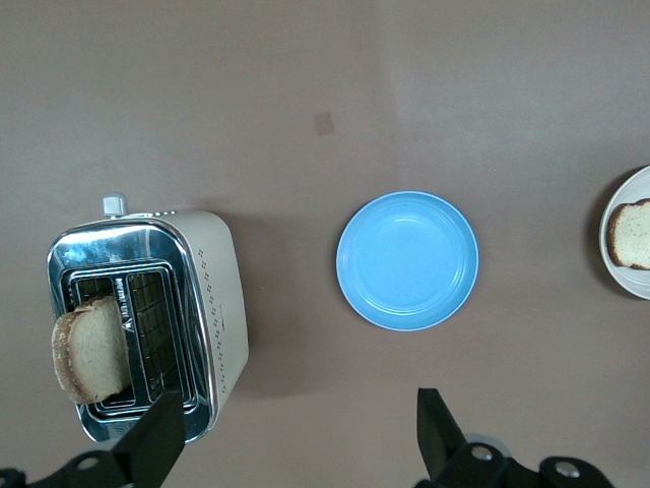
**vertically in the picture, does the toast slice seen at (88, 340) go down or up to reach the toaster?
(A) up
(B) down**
(A)

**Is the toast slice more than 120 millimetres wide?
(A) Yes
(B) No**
(B)

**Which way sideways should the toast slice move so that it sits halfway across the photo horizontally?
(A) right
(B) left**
(A)

